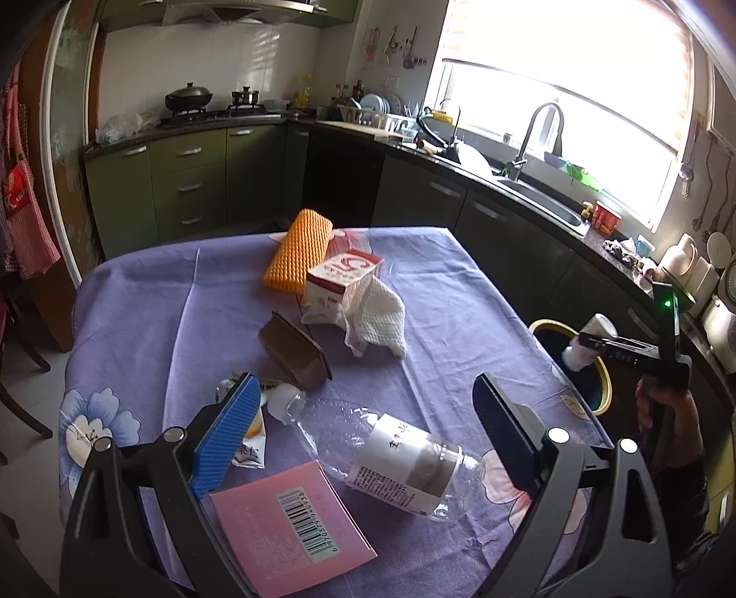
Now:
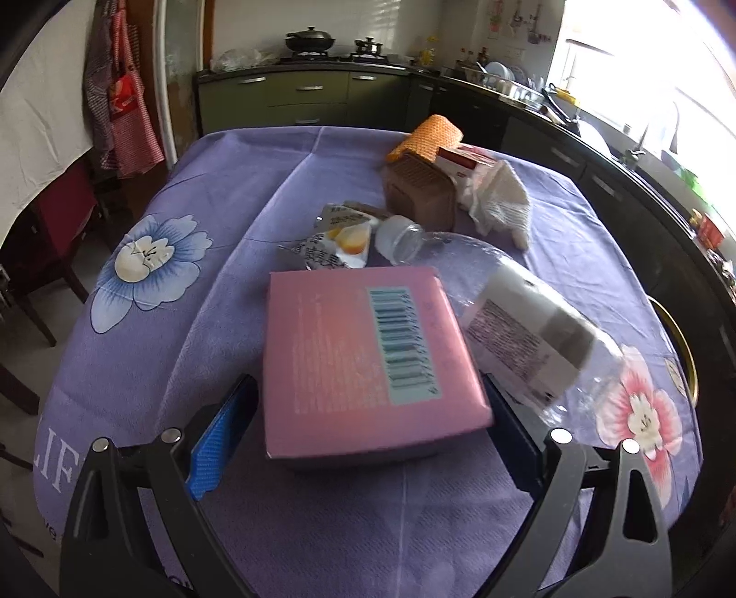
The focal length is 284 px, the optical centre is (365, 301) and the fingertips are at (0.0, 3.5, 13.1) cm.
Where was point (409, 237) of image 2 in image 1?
[295, 404]
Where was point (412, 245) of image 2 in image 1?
[299, 407]
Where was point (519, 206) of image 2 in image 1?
[390, 316]
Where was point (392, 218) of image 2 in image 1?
[278, 388]
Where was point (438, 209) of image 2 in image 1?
[313, 372]
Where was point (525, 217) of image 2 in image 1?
[398, 328]
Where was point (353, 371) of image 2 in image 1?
[286, 551]
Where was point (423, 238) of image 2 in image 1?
[307, 403]
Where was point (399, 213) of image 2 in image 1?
[283, 376]
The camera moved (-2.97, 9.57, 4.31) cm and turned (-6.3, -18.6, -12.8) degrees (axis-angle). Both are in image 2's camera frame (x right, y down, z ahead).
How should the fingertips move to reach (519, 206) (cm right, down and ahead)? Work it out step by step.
Same point in image 1: (390, 316)
Lens distortion: too large to triangulate
Depth by eye ≈ 24.3 cm
Right of the camera ≈ 15.4 cm
Down from the camera ≈ -9.5 cm
Offset = (right, down, depth) − fingertips = (15.4, -9.5, 24.3) − (0.0, 3.5, 13.1) = (15.4, -13.0, 11.2) cm
Is that point where the fingertips would close? no
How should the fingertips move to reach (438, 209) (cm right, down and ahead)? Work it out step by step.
Same point in image 1: (313, 372)
Lens distortion: small
With the camera's turn undone = (313, 372) rotated by (6.3, 18.6, 12.8) degrees = (395, 336)
Shift in y = 336 − 209 = 127 px
Pixels from centre = 336 − 301 = 35 px
Depth = (focal length × move down − pixels from centre × move ahead) ÷ shift = (284 × 9.57 − 35 × 4.31) ÷ 127 = (2717.88 − 150.85) ÷ 127 = 2567.03 ÷ 127 = 20.2 cm
Right of the camera ≈ 5.5 cm
Down from the camera ≈ -7.0 cm
Offset = (right, down, depth) − fingertips = (5.5, -7.0, 20.2) − (0.0, 3.5, 13.1) = (5.5, -10.5, 7.1) cm
Is that point where the fingertips would close? no
